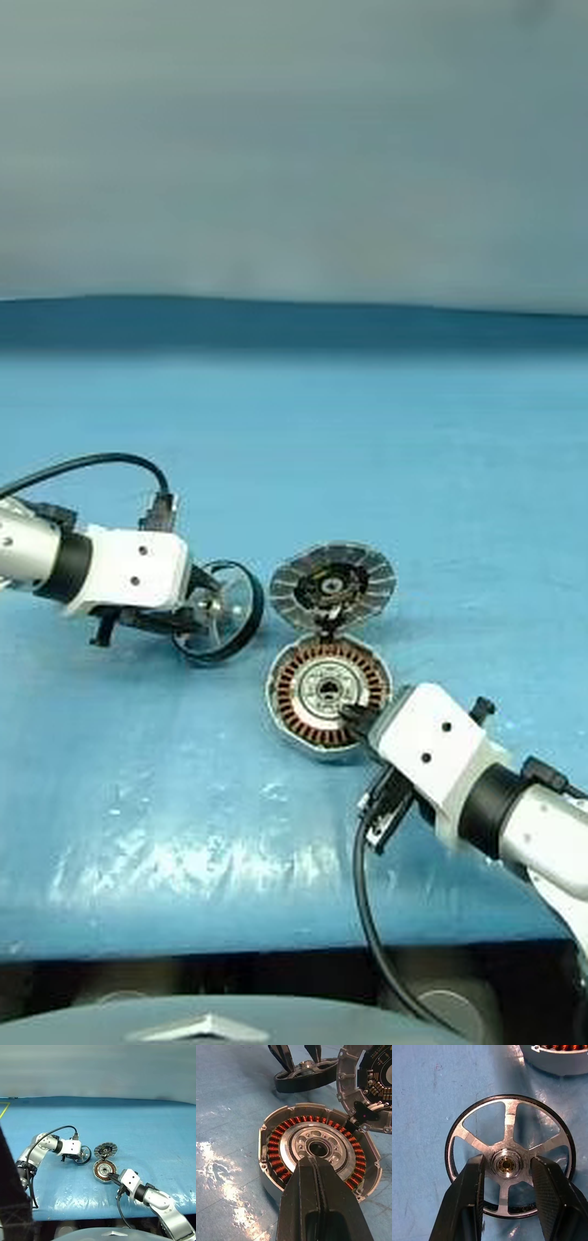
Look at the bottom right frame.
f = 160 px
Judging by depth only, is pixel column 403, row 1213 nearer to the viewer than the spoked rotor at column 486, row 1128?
no

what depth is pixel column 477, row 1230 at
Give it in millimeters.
70 millimeters

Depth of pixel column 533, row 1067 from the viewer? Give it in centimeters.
13.4 centimeters

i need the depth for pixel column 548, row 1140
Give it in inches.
4.5 inches

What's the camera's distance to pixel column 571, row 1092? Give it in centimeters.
11.9 centimeters

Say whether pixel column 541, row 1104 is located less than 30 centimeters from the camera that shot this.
yes

